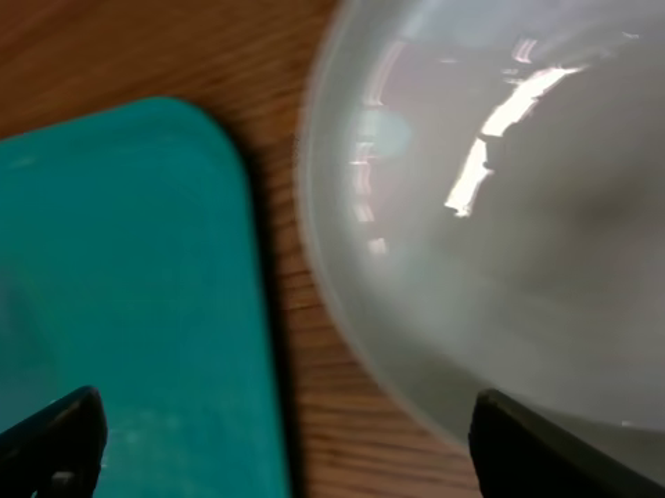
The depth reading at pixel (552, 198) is 14.6 cm.
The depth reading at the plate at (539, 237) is 14.9 cm.
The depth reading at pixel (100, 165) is 22.1 cm.
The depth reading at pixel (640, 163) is 13.7 cm.
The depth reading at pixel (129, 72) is 20.9 cm.
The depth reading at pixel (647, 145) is 13.5 cm.
